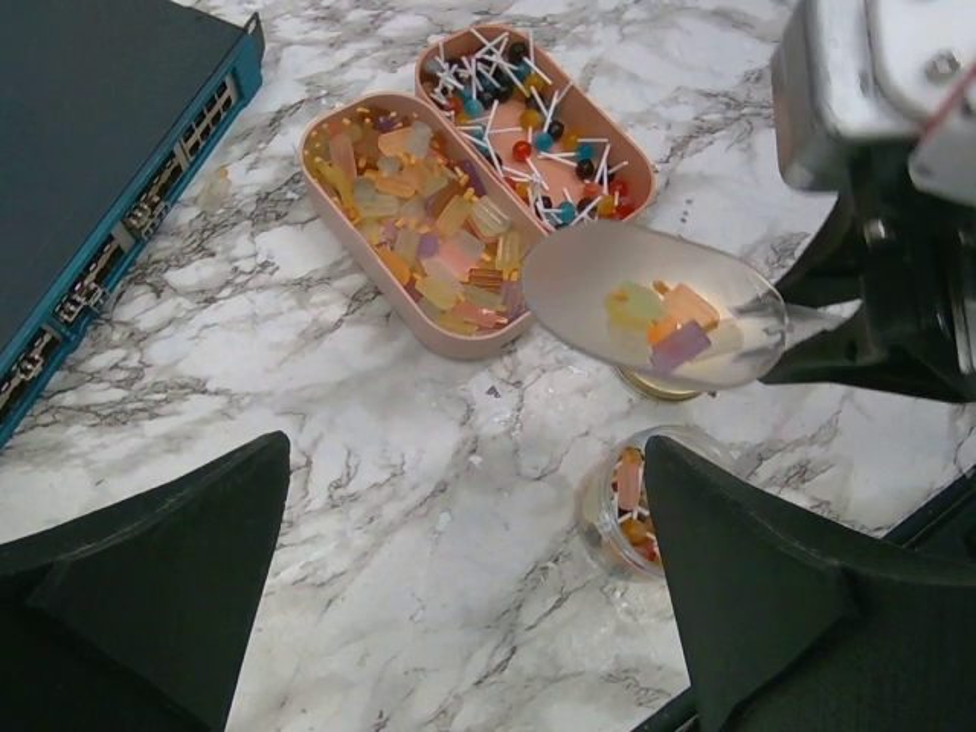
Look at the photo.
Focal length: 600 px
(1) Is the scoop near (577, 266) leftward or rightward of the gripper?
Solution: Should be right.
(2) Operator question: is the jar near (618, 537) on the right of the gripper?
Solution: Yes.
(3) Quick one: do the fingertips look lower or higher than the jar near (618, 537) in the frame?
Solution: In the frame, the fingertips appear higher than the jar near (618, 537).
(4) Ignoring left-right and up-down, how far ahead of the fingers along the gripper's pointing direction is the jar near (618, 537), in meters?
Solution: 0.058 m along the approach axis.
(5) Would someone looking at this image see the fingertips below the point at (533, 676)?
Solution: No.
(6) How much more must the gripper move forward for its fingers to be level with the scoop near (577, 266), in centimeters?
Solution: It's 9.2 cm.
